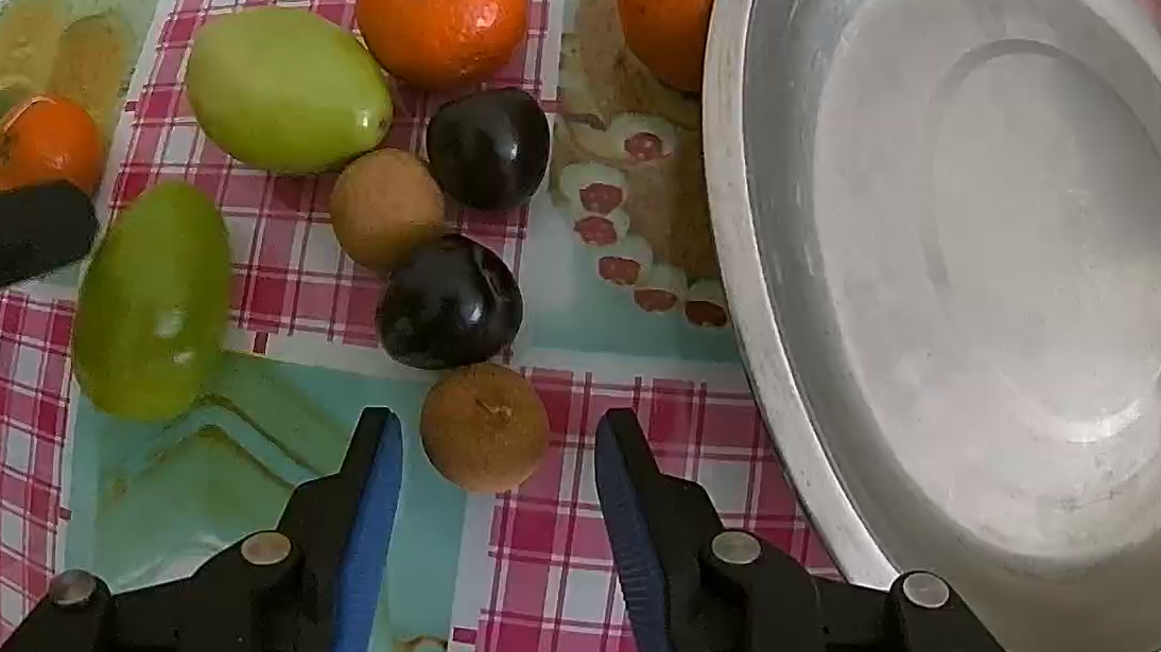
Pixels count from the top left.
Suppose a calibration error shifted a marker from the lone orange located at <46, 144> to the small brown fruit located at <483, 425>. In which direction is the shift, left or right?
right
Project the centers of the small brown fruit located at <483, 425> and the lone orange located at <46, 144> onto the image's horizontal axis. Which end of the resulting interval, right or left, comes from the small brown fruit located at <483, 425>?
right
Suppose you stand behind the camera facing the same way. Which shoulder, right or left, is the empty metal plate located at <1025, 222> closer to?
right
